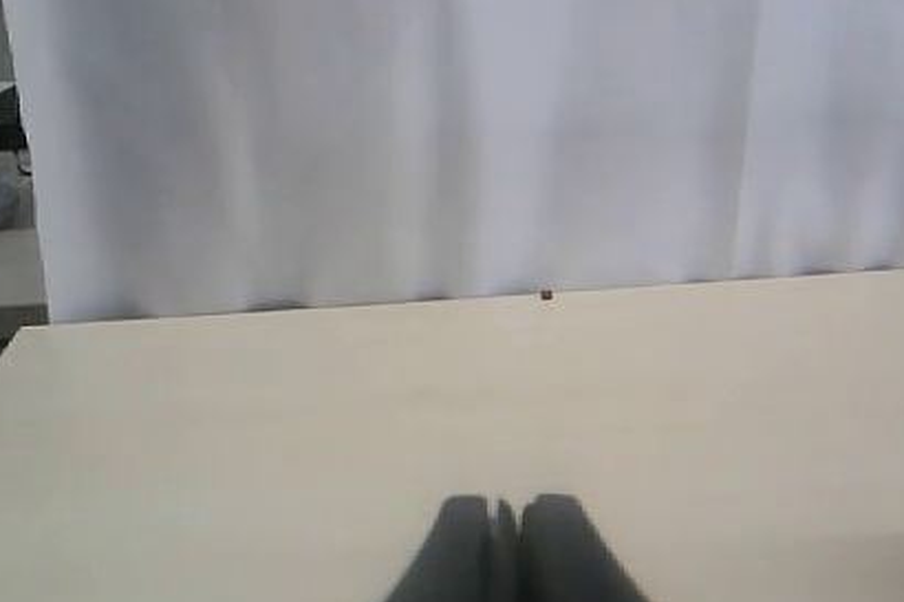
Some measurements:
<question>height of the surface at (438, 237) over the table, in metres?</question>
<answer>0.045</answer>
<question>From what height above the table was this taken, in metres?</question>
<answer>0.288</answer>
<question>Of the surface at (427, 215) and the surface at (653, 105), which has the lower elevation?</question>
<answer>surface at (427, 215)</answer>
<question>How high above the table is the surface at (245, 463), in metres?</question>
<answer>0.000</answer>
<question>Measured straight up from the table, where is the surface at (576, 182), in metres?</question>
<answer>0.075</answer>
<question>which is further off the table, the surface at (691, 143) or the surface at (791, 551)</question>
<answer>surface at (691, 143)</answer>
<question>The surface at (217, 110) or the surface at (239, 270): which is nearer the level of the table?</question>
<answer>surface at (239, 270)</answer>
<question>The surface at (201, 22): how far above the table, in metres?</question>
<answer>0.180</answer>
